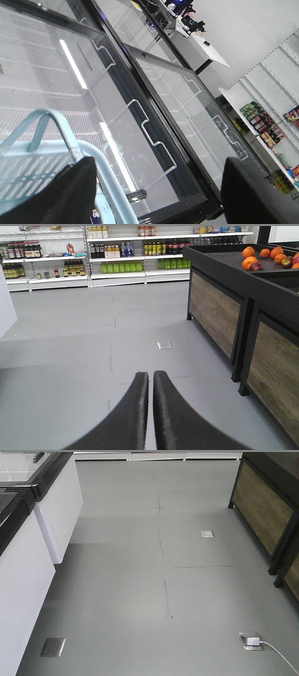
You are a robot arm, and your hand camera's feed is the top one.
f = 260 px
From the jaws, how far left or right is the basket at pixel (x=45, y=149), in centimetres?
I need to move sideways to line up with the basket at pixel (x=45, y=149), and the move is 16.4 cm to the left.
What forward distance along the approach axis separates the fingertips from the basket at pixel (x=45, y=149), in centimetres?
Ignoring sideways offset, the basket at pixel (x=45, y=149) is ahead of the fingertips along the approach axis by 23.4 cm.
